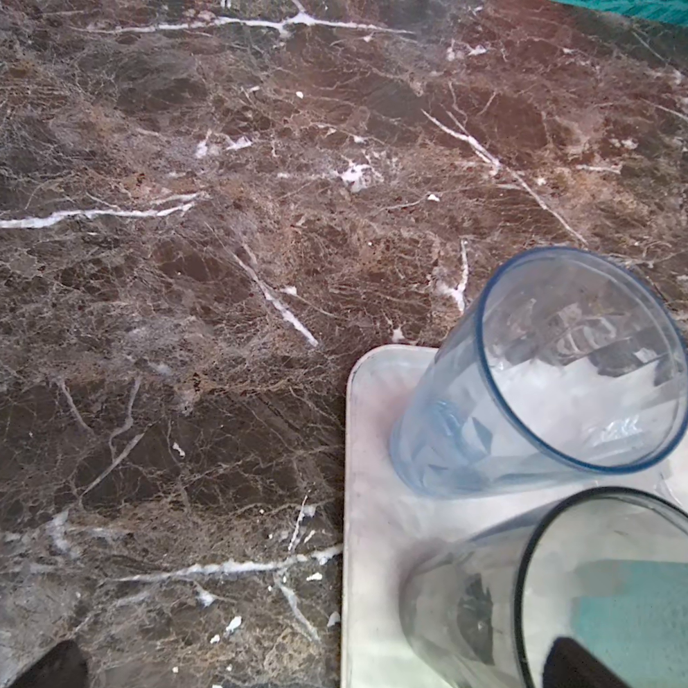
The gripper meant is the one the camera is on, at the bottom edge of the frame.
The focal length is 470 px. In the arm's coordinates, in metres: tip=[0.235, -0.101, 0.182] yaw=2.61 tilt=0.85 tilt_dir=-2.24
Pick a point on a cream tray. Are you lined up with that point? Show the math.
Cream tray: at (371, 644)
Going straight down, the gripper lands at: (254, 622)
Error right in the image ≈ 0.063 m
Error up in the image ≈ -0.011 m
Image right, in the arm's axes = (cos(yaw), sin(yaw)) = (cos(2.61), sin(2.61)) = (-0.862, 0.507)
Image up, in the arm's axes = (-sin(yaw), cos(yaw)) = (-0.507, -0.862)
Move = error right × image right + error up × image up = 0.063 × (-0.862, 0.507) + (-0.011) × (-0.507, -0.862) = (-0.049, 0.041) m
New position = tip + move = (0.235, -0.101) + (-0.049, 0.041) = (0.186, -0.060) m
Length of the move = √((-0.049)² + 0.041²) = 0.064 m
Lined up (within 0.02 m)? 0.064 ≥ 0.02, so no
